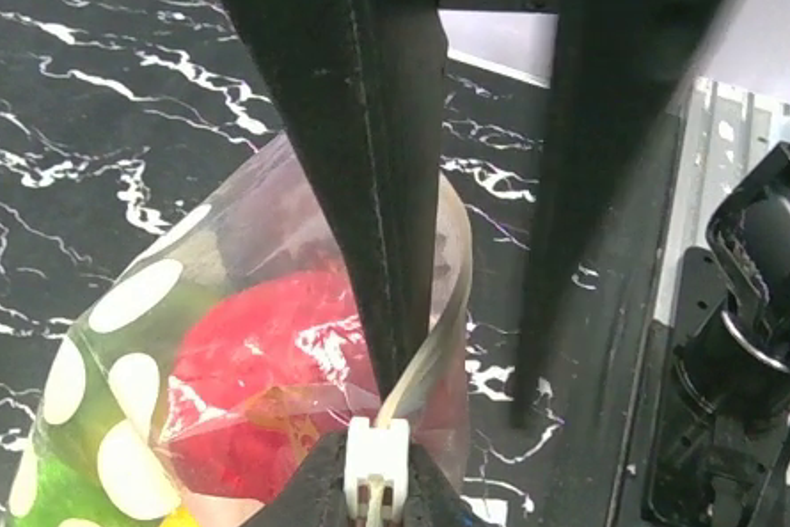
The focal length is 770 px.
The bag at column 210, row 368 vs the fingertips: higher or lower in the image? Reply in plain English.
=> The bag at column 210, row 368 is higher in the image.
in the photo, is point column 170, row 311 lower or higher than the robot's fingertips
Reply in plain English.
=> In the photo, point column 170, row 311 appears higher than the robot's fingertips.
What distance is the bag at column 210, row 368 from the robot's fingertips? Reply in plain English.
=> From the end effector fingertips to the bag it is 5.3 cm.
